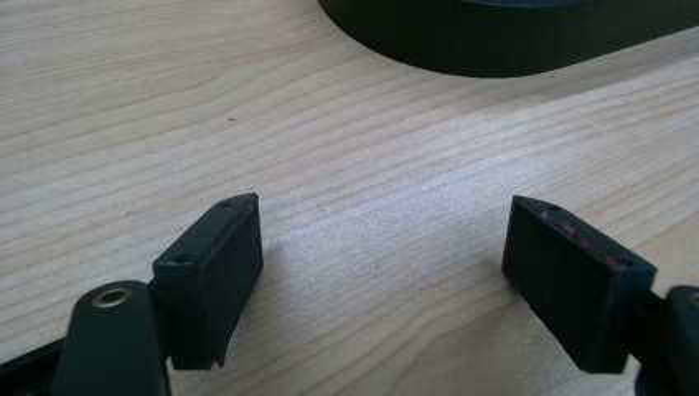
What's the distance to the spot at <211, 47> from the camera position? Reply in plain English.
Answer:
From where the picture was taken, the spot at <211, 47> is about 153 mm away.
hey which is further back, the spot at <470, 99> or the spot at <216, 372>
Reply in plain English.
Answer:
For the spot at <470, 99> versus the spot at <216, 372>, the deeper object is the spot at <470, 99>.
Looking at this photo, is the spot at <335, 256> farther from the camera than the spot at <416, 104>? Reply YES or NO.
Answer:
NO
